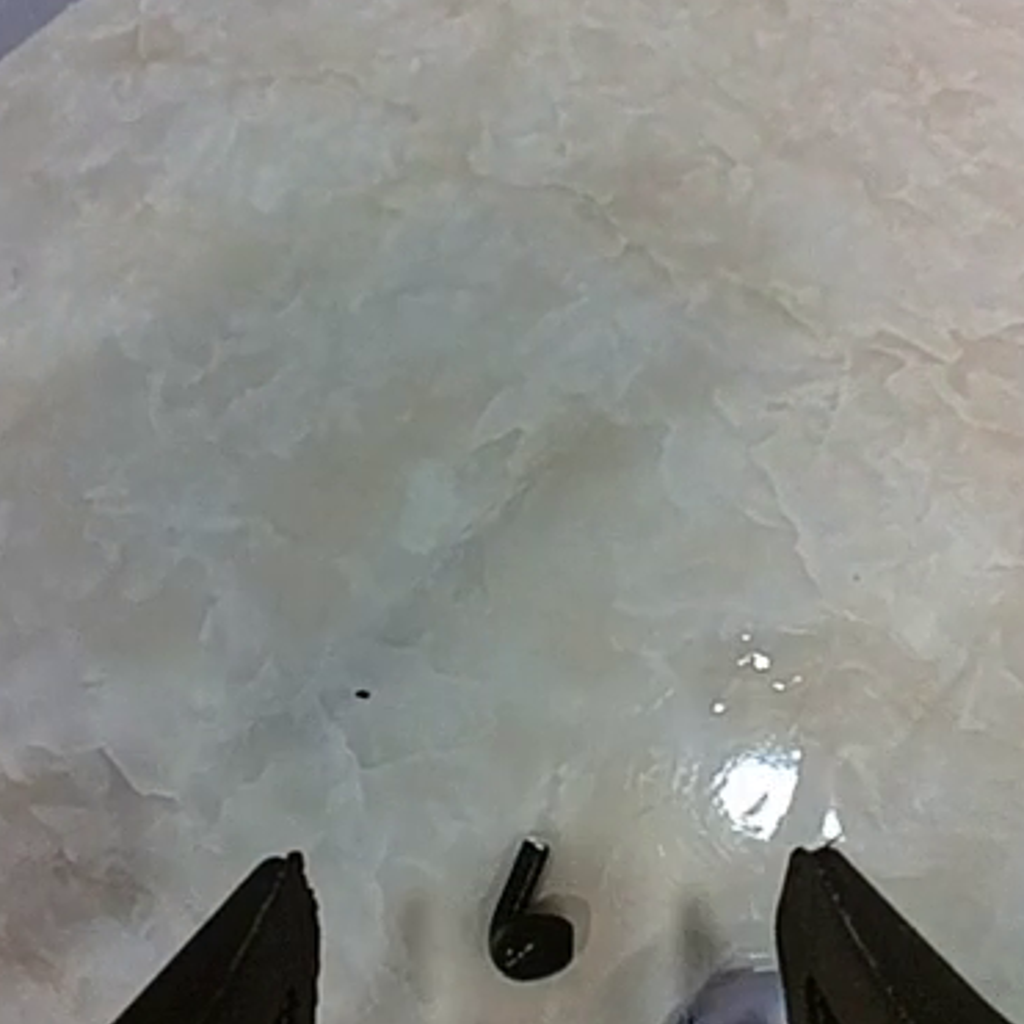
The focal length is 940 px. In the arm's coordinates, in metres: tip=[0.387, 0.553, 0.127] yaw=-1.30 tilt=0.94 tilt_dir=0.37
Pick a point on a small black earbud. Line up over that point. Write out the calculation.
Small black earbud: at (528, 939)
Where the gripper would land: (612, 896)
Offset right in the image ≈ -0.018 m
Offset up in the image ≈ -0.009 m
Image right, in the arm's axes = (cos(yaw), sin(yaw)) = (cos(-1.30), sin(-1.30)) = (0.267, -0.964)
Image up, in the arm's axes = (-sin(yaw), cos(yaw)) = (0.964, 0.267)
Move = offset right · image right + offset up · image up = -0.018 · (0.267, -0.964) + (-0.009) · (0.964, 0.267) = (-0.013, 0.015) m
Goal = tip + move = (0.387, 0.553) + (-0.013, 0.015) = (0.374, 0.568) m
Length of the move = √((-0.013)² + 0.015²) = 0.01985 m
Lined up before moving (within 0.02 m)? 0.01985 < 0.02, so yes
